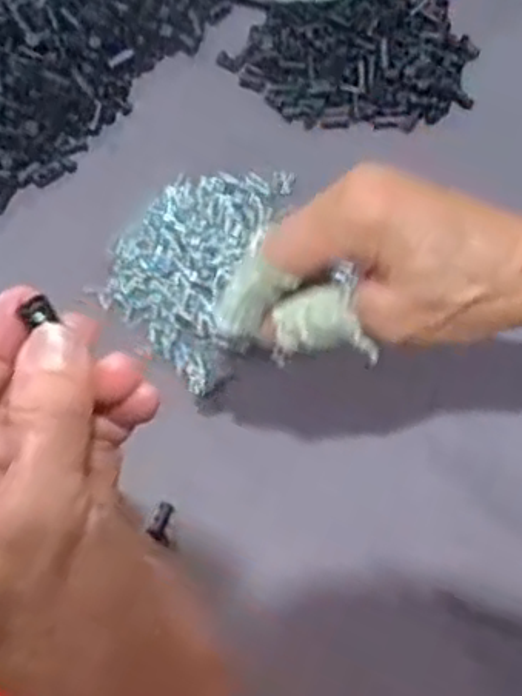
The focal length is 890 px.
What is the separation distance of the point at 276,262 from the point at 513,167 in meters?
0.282

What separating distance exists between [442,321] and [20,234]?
0.960 feet

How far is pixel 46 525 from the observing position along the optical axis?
212 millimetres

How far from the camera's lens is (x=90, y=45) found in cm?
56.5

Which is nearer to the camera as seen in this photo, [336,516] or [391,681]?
[391,681]

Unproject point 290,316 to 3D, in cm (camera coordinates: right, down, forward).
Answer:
(1.1, -1.2, 33.2)

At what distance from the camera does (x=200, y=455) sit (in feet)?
1.416

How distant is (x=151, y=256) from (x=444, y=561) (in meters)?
0.225

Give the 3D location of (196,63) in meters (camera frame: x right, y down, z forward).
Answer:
(-0.041, -0.185, 0.583)

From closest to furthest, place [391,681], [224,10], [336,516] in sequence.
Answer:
[391,681] → [336,516] → [224,10]

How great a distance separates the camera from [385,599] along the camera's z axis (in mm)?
392

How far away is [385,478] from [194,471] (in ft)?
0.300

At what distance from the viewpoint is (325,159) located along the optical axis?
21.47 inches

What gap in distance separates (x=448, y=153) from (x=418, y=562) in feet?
0.848

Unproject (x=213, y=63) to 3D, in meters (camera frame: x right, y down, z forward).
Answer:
(-0.030, -0.184, 0.582)

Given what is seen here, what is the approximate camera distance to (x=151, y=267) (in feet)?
1.598

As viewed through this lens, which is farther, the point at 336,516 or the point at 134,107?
the point at 134,107

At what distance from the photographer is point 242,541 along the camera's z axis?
1.346 ft

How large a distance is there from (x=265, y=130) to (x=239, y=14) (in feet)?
0.315

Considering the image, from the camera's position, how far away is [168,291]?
1.564 feet

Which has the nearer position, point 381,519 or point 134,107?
point 381,519

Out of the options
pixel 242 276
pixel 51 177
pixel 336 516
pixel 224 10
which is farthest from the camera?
pixel 224 10

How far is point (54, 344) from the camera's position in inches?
9.45
